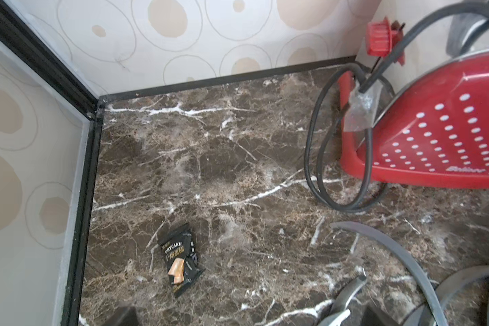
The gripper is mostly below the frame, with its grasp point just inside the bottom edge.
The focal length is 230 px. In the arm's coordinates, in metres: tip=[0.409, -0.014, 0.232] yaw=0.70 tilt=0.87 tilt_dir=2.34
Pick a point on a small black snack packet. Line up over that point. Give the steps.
Small black snack packet: at (179, 259)
Where the gripper would land: (264, 299)
Offset right in the picture ~ -0.113 m
Offset up in the picture ~ 0.046 m
Picture right, in the arm's axes = (cos(yaw), sin(yaw)) = (cos(0.70), sin(0.70)) = (0.765, 0.644)
Picture up, in the arm's axes = (-sin(yaw), cos(yaw)) = (-0.644, 0.765)
Move = offset right * picture right + offset up * picture up = -0.113 * (0.765, 0.644) + 0.046 * (-0.644, 0.765) = (-0.116, -0.038) m
New position = tip + move = (0.409, -0.014) + (-0.116, -0.038) = (0.293, -0.052) m
Length of the move = sqrt((-0.116)**2 + (-0.038)**2) = 0.122 m
Lined up already (within 0.02 m)? 0.122 >= 0.02, so no
